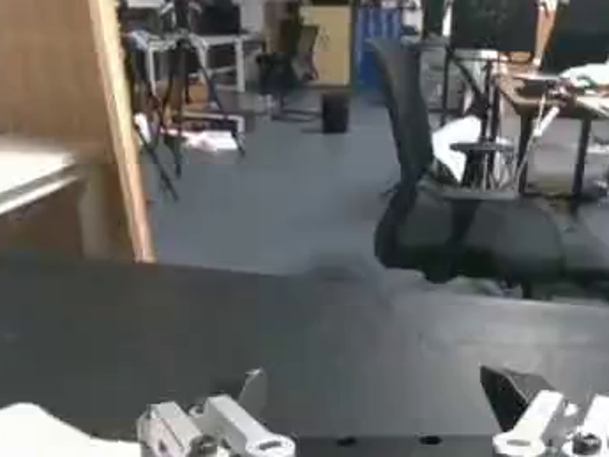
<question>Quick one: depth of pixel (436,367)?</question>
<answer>approx. 0.46 m</answer>
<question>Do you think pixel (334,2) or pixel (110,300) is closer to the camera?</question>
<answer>pixel (110,300)</answer>
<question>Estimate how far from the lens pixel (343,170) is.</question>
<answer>approx. 4.26 m</answer>
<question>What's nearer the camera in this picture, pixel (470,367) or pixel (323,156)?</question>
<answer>pixel (470,367)</answer>
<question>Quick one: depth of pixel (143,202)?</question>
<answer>approx. 1.27 m</answer>
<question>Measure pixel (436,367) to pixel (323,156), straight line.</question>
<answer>approx. 4.24 m</answer>
